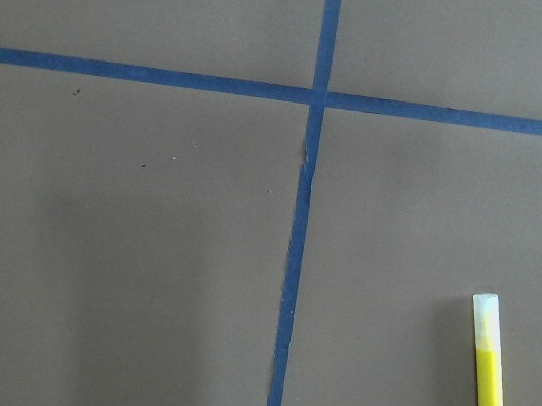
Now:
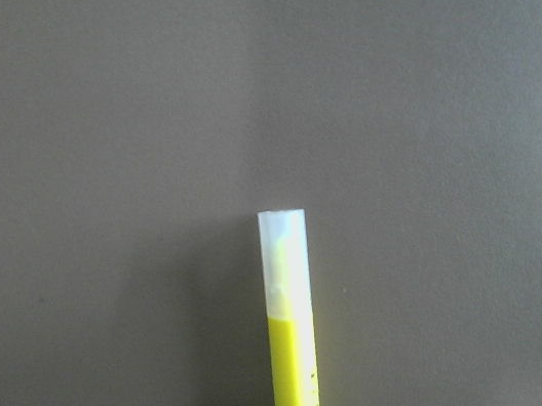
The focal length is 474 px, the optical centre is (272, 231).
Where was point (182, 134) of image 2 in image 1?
[431, 255]
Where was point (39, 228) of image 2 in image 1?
[357, 301]
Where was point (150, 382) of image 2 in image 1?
[409, 381]
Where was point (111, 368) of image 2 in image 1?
[390, 373]
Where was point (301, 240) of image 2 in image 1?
[495, 310]
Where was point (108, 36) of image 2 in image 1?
[396, 206]
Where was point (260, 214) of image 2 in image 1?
[474, 296]
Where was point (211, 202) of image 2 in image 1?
[444, 289]
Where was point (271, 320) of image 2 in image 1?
[479, 349]
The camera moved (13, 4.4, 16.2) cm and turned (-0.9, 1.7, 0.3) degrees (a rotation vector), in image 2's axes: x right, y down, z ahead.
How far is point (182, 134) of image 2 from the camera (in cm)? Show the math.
Same point in image 1: (431, 255)
Lens distortion: small
Without the rotation = (431, 255) rotated by (0.9, -1.7, -0.3) degrees = (416, 247)
Parallax in x = 416 - 182 = 234 px
Pixels from centre = 416 - 272 = 144 px
Depth = (focal length × move right - pixels from centre × move ahead) / parallax = (474 × 13 - 144 × 16.2) / 234 = (6162 - 2332.8) / 234 = 3829.2 / 234 = 16.4 cm
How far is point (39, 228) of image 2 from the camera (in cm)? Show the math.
Same point in image 1: (357, 301)
Lens distortion: small
Without the rotation = (357, 301) rotated by (0.9, -1.7, -0.3) degrees = (343, 293)
Parallax in x = 343 - 39 = 304 px
Pixels from centre = 343 - 272 = 71 px
Depth = (focal length × move right - pixels from centre × move ahead) / parallax = (474 × 13 - 71 × 16.2) / 304 = (6162 - 1150.2) / 304 = 5011.8 / 304 = 16.5 cm
